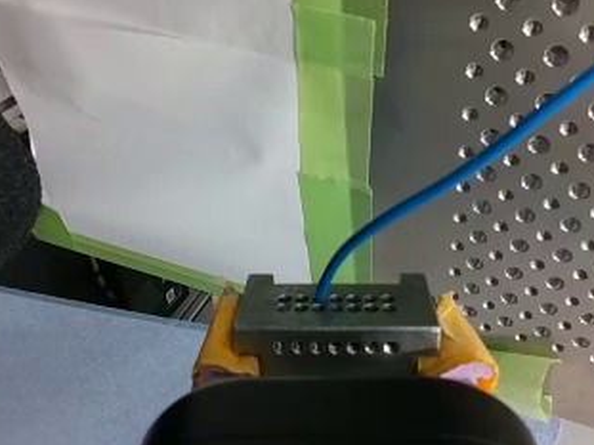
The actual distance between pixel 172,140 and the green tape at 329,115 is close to 0.12 m.
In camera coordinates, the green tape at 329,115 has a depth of 0.29 m.
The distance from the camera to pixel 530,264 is 0.29 m.
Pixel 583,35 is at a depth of 0.21 m.
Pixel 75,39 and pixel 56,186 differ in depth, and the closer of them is pixel 75,39.
